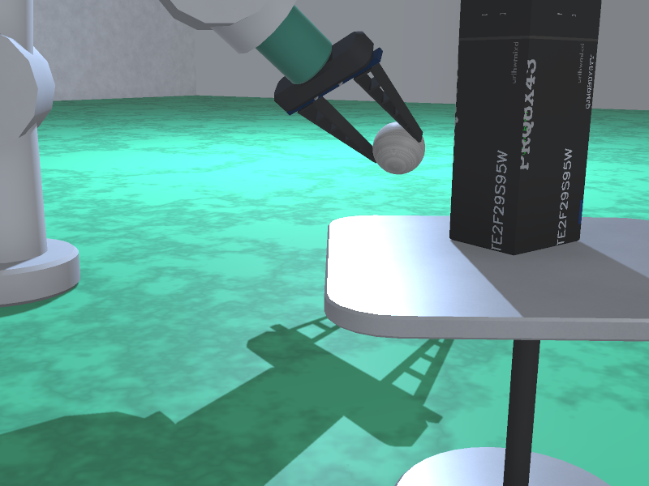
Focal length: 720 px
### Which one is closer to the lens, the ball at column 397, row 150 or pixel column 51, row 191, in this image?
the ball at column 397, row 150

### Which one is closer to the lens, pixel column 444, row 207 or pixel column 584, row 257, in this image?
pixel column 584, row 257

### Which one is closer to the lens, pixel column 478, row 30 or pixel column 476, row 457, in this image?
pixel column 478, row 30

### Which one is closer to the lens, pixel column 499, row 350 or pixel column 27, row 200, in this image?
pixel column 499, row 350

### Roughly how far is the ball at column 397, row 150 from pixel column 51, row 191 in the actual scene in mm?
766 mm

